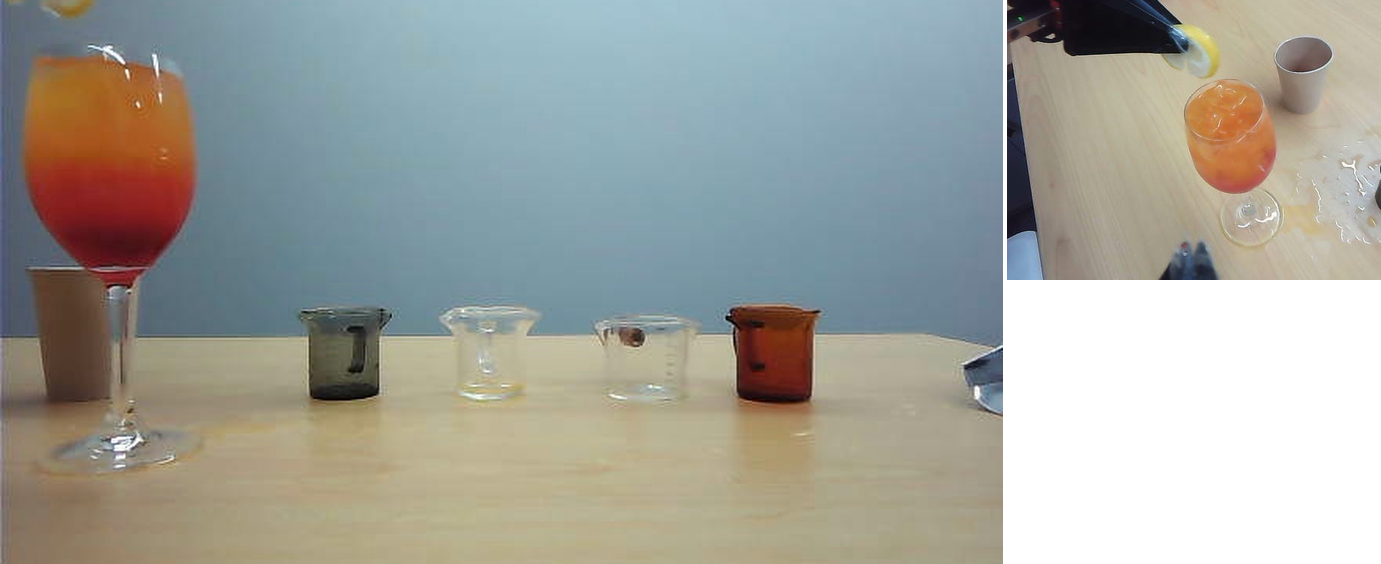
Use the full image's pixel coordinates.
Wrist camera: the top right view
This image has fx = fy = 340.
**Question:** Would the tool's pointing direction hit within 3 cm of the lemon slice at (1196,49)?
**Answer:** yes

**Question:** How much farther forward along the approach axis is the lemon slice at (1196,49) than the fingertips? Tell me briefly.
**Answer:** 16.5 cm ahead.

